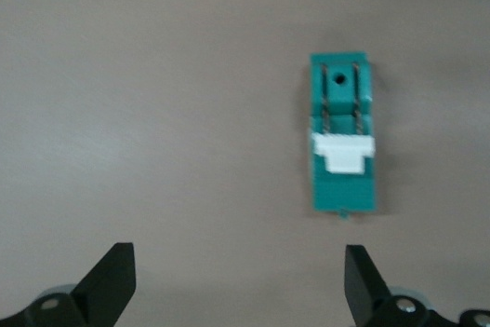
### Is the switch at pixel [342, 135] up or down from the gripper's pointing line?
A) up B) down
A) up

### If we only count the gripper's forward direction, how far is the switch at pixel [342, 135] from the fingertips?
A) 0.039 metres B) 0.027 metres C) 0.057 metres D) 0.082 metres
D) 0.082 metres

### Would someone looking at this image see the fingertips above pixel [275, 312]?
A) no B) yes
B) yes

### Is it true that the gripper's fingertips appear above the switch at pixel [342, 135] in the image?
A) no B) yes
A) no

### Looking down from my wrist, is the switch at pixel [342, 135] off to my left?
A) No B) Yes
A) No

